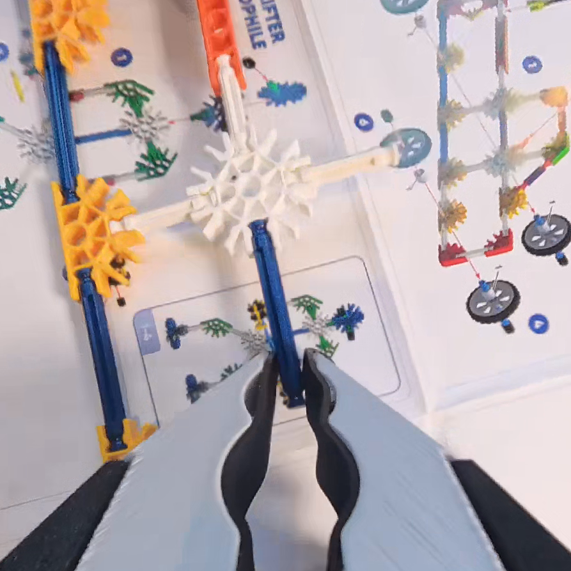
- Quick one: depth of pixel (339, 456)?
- Approximately 95 millimetres.
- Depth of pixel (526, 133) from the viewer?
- Approximately 191 millimetres.
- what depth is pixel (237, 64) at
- Approximately 178 millimetres.
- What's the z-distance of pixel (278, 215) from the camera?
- Approximately 163 millimetres.
